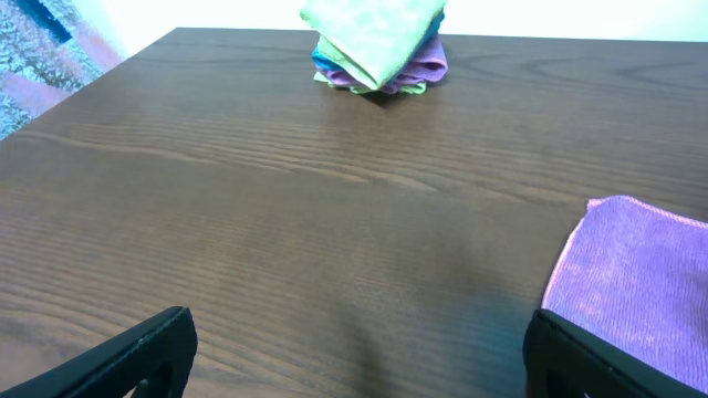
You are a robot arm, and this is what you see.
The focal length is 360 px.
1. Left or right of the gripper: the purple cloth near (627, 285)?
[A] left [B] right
B
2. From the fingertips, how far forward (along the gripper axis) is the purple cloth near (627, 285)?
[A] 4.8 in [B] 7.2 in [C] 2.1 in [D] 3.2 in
A
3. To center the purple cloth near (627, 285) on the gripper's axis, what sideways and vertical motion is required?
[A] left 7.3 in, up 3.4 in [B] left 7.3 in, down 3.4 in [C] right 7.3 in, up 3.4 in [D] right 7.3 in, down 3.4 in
D
